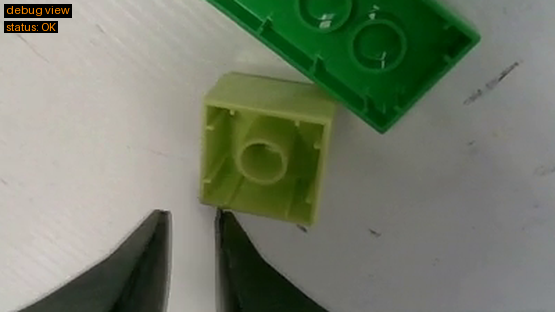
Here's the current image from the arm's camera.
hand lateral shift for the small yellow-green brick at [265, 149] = Right: 1.9 cm
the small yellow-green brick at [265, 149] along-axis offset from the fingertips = 1.0 cm
